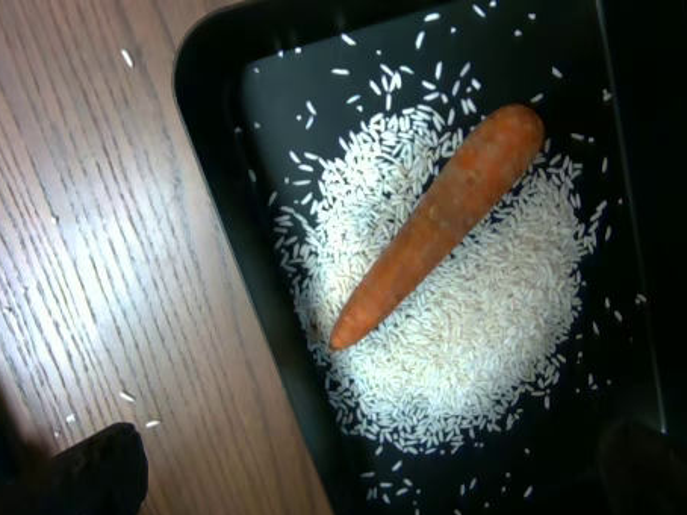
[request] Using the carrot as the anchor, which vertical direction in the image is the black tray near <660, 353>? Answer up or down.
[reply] down
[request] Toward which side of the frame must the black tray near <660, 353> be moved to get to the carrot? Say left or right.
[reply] left
